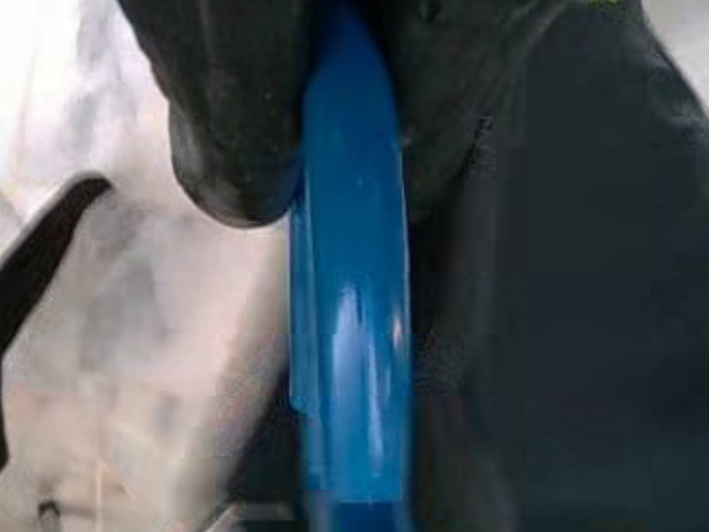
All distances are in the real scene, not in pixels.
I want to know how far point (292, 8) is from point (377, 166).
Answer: 14 millimetres.
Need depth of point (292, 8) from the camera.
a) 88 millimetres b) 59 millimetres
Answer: b) 59 millimetres
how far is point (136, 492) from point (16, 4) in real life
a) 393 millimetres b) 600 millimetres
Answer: b) 600 millimetres
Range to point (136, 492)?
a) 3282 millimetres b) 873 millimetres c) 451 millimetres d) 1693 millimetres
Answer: b) 873 millimetres
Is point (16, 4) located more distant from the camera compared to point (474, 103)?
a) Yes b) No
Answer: a) Yes
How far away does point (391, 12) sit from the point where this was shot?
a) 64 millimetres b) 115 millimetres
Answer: a) 64 millimetres
